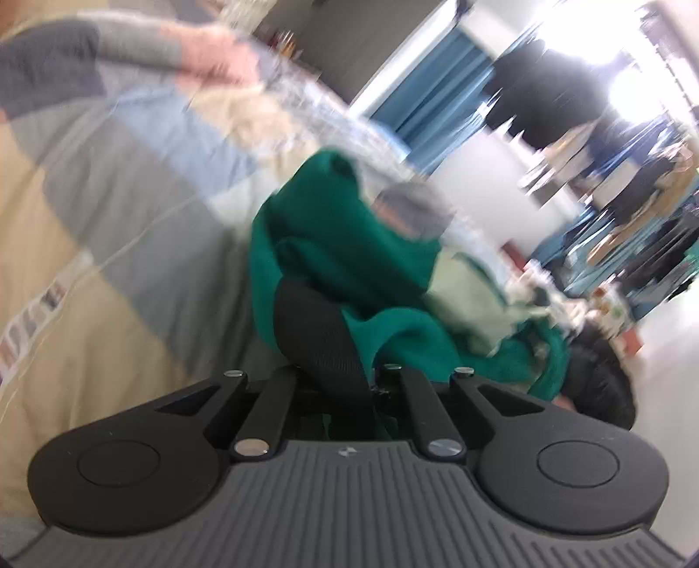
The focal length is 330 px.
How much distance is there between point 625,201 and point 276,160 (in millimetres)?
1735

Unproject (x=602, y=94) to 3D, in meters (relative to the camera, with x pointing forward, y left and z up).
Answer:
(1.036, -1.214, 0.895)

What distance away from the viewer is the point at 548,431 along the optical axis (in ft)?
0.19

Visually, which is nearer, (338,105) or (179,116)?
(179,116)

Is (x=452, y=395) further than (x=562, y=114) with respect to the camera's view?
No

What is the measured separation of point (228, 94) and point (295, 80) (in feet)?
1.10

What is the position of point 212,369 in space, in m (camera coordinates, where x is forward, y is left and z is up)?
(0.239, 0.111, -0.072)

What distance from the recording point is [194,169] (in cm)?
36.3

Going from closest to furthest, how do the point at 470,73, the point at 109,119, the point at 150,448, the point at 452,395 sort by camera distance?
the point at 150,448, the point at 452,395, the point at 109,119, the point at 470,73

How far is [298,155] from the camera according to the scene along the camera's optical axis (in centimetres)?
57.1

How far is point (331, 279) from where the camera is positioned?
8.55 inches

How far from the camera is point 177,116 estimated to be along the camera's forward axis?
1.321ft

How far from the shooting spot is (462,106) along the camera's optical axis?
2.00 metres

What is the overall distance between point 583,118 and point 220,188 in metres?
1.59

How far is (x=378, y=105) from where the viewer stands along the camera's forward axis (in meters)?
2.08

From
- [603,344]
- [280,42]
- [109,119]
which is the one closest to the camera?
[109,119]

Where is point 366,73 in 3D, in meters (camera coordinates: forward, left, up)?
(1.383, -0.076, 1.011)

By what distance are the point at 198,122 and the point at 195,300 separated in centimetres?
32.9

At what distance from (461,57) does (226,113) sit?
2148 mm

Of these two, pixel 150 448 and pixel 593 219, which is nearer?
pixel 150 448

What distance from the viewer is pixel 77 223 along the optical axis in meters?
0.21

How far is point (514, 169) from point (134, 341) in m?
2.66

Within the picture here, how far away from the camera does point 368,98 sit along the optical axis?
1.63 m
